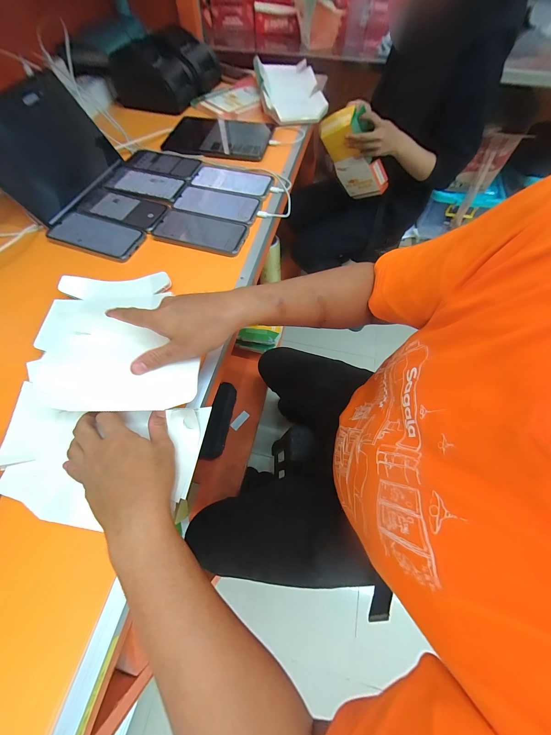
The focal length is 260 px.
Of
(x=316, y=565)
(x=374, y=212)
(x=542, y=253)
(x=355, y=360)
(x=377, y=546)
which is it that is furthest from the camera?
(x=355, y=360)

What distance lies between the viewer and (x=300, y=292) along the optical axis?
0.32 metres

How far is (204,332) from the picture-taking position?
27.6 cm

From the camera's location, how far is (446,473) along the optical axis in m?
0.21

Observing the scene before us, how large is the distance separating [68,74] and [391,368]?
0.84 meters

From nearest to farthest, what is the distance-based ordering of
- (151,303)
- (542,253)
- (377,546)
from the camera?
(542,253) < (377,546) < (151,303)

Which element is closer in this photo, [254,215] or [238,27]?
[254,215]

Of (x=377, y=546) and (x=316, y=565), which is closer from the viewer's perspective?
(x=377, y=546)

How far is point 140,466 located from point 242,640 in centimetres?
16.9

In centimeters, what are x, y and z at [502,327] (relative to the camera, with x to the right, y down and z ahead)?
(17.3, -3.0, 19.6)

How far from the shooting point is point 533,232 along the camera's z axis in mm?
188

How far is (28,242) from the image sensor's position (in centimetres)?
47.3

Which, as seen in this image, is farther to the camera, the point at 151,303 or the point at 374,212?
the point at 374,212

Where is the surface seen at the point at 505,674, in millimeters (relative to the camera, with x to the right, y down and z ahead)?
(122, 163, 137)

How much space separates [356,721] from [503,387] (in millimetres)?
268

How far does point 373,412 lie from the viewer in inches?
14.08

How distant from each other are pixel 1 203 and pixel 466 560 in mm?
905

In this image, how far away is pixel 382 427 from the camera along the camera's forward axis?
1.050 feet

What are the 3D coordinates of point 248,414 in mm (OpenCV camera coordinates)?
(-104, 183, 1002)

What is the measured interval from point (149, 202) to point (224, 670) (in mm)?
676

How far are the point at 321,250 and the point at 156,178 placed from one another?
0.68 meters

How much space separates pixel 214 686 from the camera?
184mm

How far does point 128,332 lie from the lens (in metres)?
0.33
